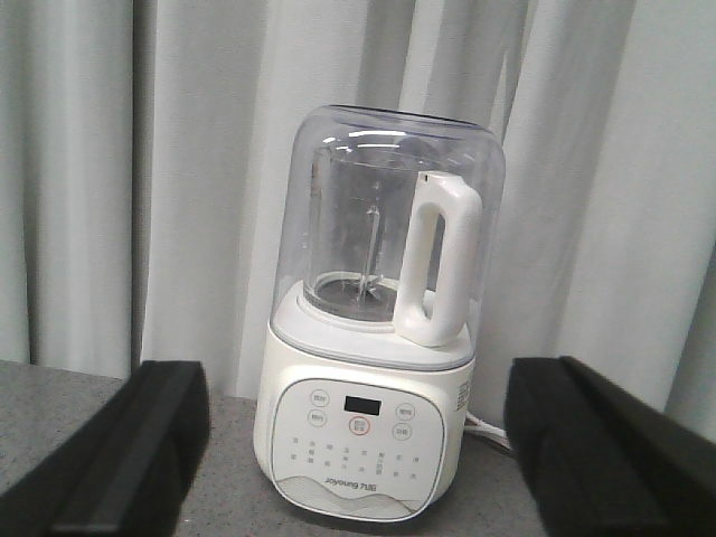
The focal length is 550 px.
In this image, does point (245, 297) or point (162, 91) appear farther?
point (245, 297)

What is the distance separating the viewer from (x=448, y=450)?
483mm

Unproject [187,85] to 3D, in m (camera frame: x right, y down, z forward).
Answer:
(-0.183, -0.174, 0.592)

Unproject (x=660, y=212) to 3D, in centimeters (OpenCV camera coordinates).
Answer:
(32.5, -4.0, 60.7)

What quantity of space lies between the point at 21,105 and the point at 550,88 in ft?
1.925

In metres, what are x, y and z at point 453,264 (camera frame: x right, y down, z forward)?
(0.078, 0.013, 0.464)

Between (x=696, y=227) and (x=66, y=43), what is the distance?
69.7 cm

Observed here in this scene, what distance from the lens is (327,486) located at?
1.597 ft

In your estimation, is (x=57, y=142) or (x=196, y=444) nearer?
(x=196, y=444)

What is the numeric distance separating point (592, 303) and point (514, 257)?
112 millimetres

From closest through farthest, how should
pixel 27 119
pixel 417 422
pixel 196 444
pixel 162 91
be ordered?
pixel 196 444 < pixel 417 422 < pixel 162 91 < pixel 27 119

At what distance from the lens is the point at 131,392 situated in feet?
0.314

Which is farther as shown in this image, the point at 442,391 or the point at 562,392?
the point at 442,391

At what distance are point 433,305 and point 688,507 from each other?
0.465 m

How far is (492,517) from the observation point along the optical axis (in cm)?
54.7

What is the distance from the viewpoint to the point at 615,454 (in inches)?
3.17

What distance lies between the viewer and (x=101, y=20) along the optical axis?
0.577 m

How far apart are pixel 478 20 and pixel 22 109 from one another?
518mm

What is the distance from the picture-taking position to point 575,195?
24.55 inches

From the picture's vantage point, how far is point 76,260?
26.48 inches

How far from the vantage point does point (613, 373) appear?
2.151 feet

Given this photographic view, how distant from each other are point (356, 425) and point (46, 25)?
54.4 centimetres

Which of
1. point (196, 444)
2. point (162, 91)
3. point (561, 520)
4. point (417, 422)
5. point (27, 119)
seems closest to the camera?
point (561, 520)
